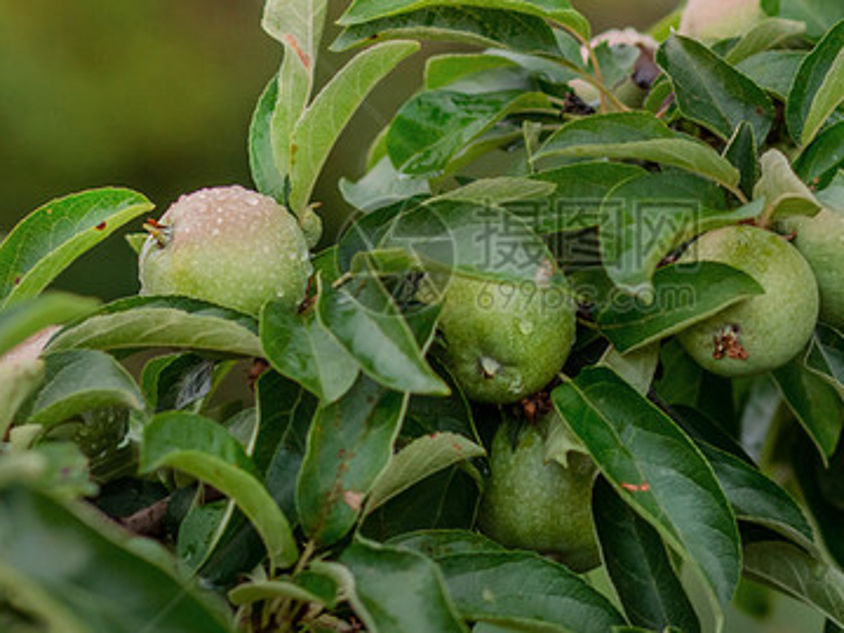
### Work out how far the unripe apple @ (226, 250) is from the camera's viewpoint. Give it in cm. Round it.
53 centimeters

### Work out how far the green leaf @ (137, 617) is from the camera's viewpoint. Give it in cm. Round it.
42 centimeters

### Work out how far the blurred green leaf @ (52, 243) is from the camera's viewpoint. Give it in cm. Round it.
55 centimeters

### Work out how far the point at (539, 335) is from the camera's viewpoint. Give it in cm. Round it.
52 centimeters

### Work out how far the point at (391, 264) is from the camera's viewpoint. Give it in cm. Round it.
52 centimeters

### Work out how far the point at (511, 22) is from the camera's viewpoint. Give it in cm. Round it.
57 centimeters

